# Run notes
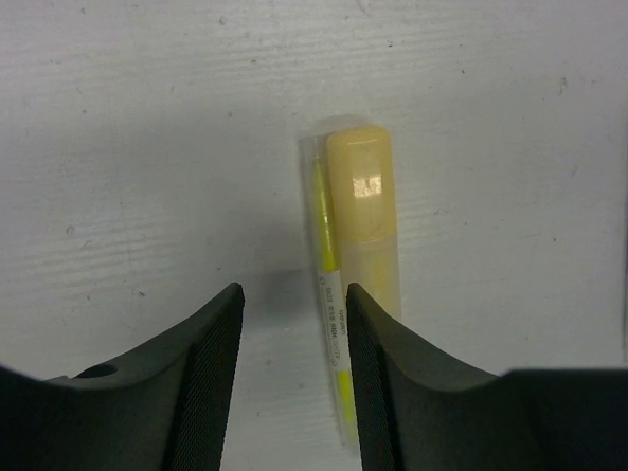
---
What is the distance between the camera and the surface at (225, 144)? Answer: about 15.3 cm
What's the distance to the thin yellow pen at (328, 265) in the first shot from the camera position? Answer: about 16.2 cm
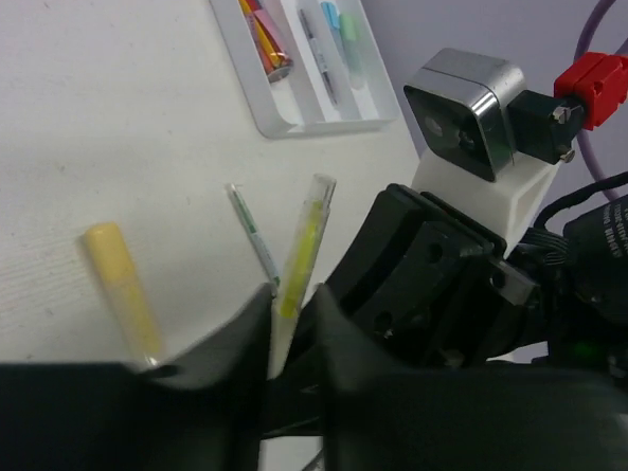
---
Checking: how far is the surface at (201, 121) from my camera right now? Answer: about 40.1 cm
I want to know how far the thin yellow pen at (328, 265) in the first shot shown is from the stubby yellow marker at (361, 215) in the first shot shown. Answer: about 2.4 cm
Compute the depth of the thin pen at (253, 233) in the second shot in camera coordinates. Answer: about 40.7 cm
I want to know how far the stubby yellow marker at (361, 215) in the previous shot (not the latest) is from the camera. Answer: about 15.5 cm
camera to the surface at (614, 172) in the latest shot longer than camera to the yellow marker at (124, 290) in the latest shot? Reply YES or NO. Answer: YES
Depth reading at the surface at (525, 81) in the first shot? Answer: about 16.7 cm
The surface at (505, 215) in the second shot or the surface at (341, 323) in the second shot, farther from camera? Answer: the surface at (505, 215) in the second shot
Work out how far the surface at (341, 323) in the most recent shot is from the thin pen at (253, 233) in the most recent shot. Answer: about 31.1 cm
